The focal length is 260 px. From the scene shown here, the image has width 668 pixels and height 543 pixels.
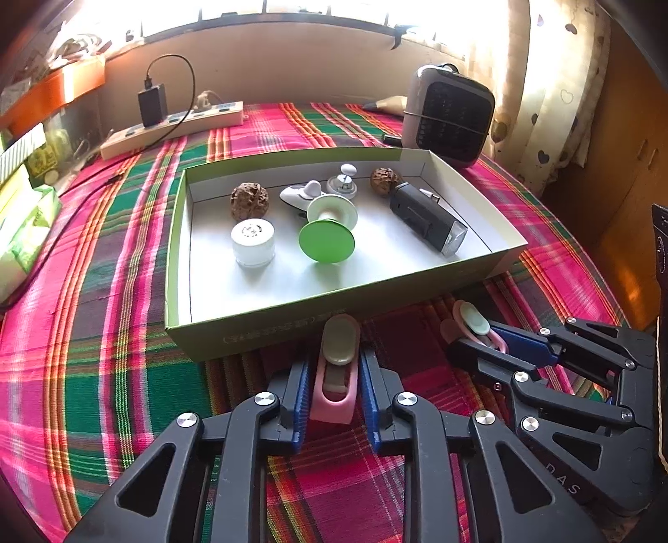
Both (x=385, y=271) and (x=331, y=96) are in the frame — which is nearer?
(x=385, y=271)

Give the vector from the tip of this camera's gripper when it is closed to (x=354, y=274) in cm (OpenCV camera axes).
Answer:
(1.3, -4.1, 3.1)

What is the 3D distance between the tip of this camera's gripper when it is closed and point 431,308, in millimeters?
70

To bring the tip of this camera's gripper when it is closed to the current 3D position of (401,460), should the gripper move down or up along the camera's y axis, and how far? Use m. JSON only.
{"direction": "down", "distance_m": 0.049}

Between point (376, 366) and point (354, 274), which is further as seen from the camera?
point (354, 274)

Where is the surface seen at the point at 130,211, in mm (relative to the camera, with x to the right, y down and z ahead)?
(-192, -68, 179)

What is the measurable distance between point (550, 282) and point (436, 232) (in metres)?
0.150

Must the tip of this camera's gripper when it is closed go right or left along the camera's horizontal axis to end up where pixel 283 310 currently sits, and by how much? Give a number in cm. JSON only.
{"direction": "left", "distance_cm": 2.0}

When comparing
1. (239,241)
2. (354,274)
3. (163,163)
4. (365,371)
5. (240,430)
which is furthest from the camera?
(163,163)

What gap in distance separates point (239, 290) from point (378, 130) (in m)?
0.358

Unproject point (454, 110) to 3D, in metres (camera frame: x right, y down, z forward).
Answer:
(0.146, -0.212, 0.234)

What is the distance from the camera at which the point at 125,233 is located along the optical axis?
0.164 m

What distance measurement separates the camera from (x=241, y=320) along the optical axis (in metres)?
0.097

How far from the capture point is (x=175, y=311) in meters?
0.101

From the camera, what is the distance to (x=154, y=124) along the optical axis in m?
0.274

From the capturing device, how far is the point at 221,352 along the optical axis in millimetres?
112

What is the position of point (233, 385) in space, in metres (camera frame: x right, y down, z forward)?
(-0.049, 0.050, 0.113)

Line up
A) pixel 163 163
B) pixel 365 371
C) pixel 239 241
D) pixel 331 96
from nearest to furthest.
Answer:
pixel 365 371 < pixel 239 241 < pixel 163 163 < pixel 331 96

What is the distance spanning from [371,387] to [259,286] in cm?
9.0

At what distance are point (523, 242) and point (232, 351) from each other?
214 millimetres

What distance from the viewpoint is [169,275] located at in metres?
0.102

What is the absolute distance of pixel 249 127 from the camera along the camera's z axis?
1.024ft

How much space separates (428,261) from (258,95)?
1.726ft

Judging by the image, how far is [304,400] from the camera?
86mm

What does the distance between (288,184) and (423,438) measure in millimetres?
212

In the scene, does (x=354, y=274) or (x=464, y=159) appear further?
(x=464, y=159)

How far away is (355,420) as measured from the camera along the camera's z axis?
11.0 centimetres
